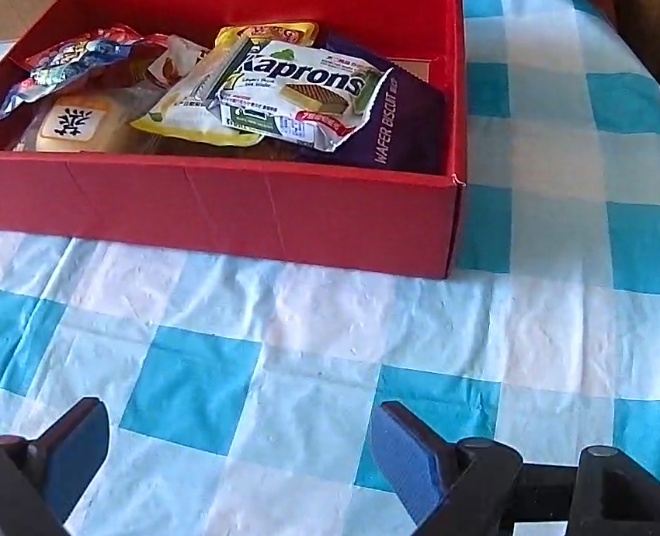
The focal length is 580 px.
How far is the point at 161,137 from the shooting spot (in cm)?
30.5

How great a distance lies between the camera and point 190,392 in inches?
10.08

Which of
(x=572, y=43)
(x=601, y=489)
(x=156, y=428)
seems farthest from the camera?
(x=572, y=43)

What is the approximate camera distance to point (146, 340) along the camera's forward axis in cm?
27.2

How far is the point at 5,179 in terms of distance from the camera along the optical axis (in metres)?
0.271

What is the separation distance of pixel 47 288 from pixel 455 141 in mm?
226

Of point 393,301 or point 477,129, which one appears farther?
point 477,129

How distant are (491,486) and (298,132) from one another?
0.209 metres

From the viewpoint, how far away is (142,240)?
0.974 ft

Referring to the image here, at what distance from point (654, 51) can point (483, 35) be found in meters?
0.225

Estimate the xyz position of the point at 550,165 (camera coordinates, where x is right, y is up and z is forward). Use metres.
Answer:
(0.128, 0.058, 0.312)

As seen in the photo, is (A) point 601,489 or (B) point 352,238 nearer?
(A) point 601,489

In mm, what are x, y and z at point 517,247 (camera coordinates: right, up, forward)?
(96, 11, 285)

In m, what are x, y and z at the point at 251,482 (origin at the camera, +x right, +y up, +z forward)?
(-0.031, -0.091, 0.231)

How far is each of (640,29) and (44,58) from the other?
0.518m

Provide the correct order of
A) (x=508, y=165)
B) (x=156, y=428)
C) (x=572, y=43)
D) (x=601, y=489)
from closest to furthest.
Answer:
(x=601, y=489)
(x=156, y=428)
(x=508, y=165)
(x=572, y=43)

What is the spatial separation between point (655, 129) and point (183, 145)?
11.34 inches

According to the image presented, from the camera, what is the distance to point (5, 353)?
0.892 feet

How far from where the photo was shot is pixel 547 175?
0.308 meters

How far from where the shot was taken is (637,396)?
0.234 m

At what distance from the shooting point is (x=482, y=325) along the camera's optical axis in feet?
0.865

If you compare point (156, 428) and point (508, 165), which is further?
point (508, 165)

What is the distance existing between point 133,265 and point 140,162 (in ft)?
0.245
